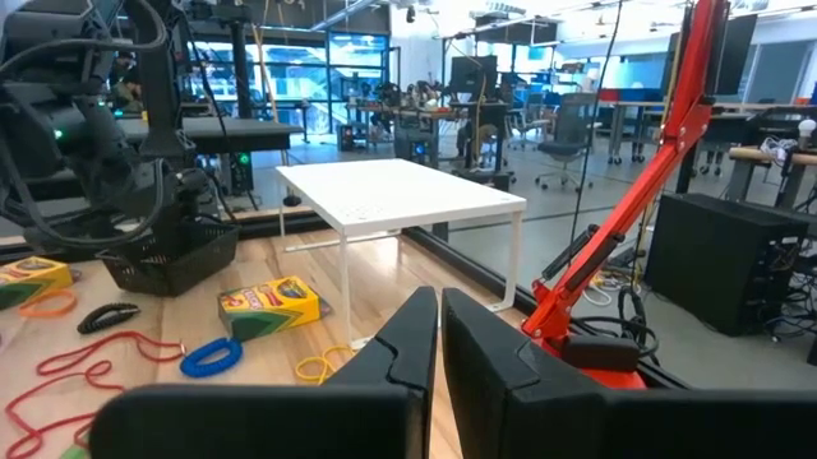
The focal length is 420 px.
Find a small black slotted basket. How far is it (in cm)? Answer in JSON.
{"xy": [157, 267], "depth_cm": 49.4}
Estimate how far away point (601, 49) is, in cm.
391.2
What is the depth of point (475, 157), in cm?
405.1
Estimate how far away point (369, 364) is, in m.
0.065
